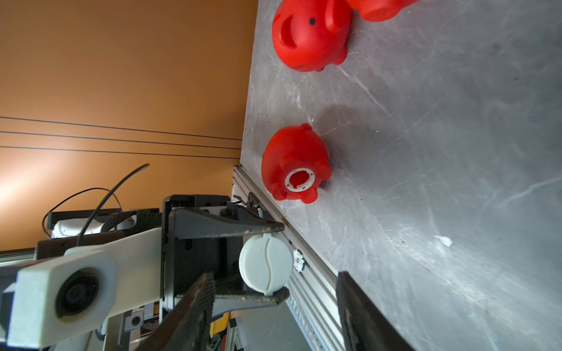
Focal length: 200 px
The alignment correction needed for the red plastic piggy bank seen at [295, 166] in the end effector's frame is 3cm right and 3cm down.
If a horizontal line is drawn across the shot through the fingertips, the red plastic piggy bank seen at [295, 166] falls above it.
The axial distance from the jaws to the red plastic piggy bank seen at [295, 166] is 18cm.
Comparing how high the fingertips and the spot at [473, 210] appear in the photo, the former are lower.
